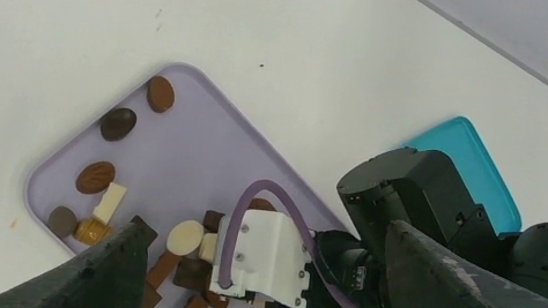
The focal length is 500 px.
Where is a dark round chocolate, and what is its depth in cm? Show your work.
Pixel: (118, 120)
Endpoints: (104, 137), (131, 110)
Apparent span = √((131 - 104)² + (137 - 110)²) = 38 px
Physical span ≈ 3.4 cm
Depth = focal length · physical span / apparent span = 500 · 3.4 / 38 = 44.7 cm
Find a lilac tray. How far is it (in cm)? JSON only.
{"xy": [193, 152], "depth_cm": 49.9}
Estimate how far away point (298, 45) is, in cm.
61.0
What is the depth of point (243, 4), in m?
0.586
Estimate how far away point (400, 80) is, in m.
0.682
